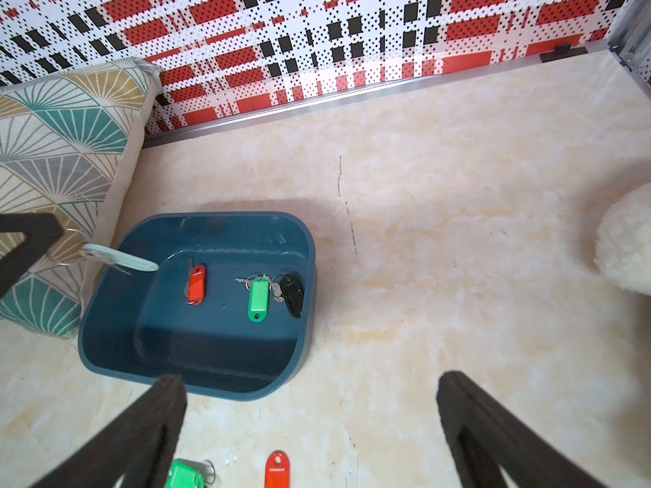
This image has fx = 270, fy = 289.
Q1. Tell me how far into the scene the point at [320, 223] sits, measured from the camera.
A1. Maybe 351 mm.

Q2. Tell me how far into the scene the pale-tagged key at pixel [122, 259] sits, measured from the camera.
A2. Maybe 275 mm.

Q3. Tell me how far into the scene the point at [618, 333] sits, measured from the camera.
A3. Maybe 249 mm.

